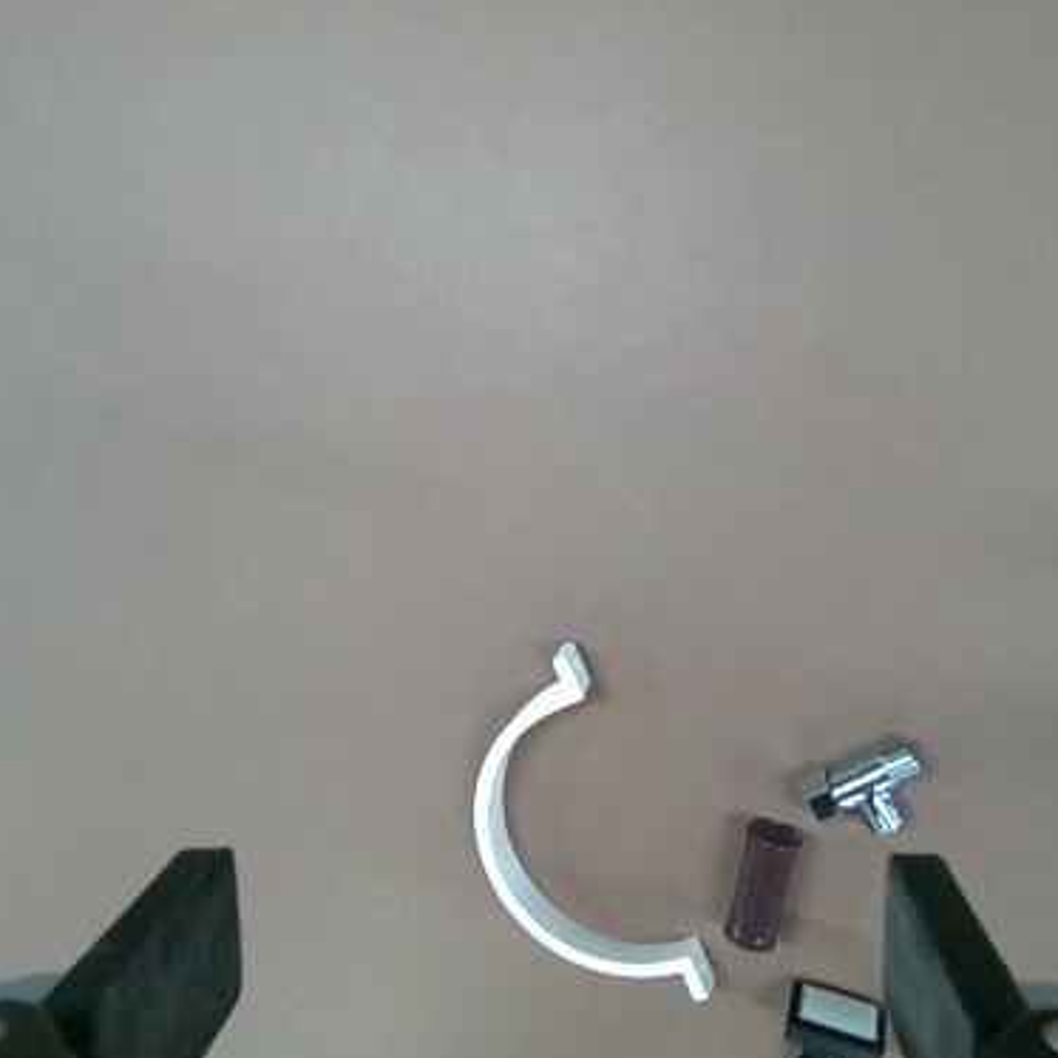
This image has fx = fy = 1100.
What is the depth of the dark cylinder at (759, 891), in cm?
56.7
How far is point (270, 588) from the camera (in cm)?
63.3
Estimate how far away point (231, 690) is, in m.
0.647
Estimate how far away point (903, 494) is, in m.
0.546
